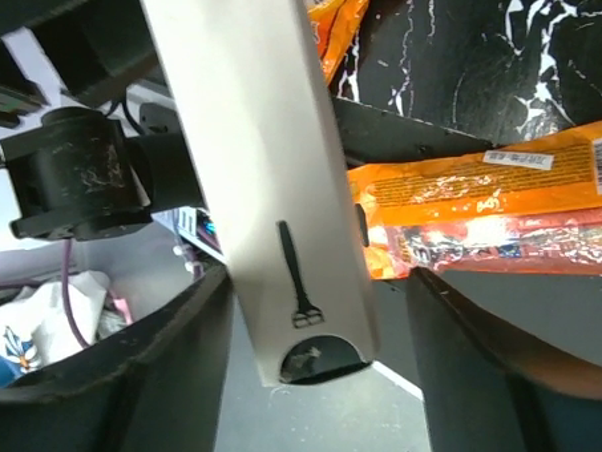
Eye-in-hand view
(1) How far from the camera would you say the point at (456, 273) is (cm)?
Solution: Approx. 29.4 cm.
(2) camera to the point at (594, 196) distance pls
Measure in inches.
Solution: Approx. 8.6 in.
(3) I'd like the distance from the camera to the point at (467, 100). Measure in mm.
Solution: Approx. 270 mm.
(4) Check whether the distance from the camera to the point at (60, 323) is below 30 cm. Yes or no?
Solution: No.
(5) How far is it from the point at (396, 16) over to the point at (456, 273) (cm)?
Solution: Approx. 15.0 cm.
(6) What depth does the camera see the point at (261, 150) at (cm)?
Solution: Approx. 12.7 cm.
